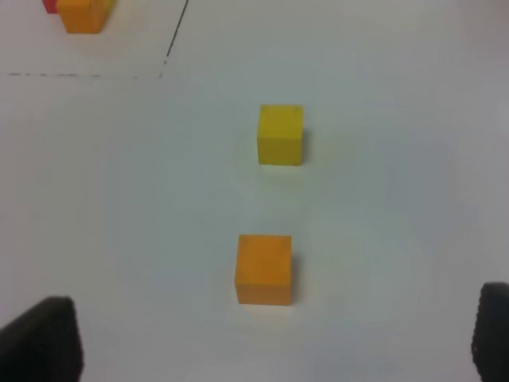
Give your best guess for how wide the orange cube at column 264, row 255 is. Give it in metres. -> 0.040
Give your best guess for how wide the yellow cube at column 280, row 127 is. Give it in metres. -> 0.039
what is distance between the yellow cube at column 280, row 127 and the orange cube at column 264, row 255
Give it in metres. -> 0.127
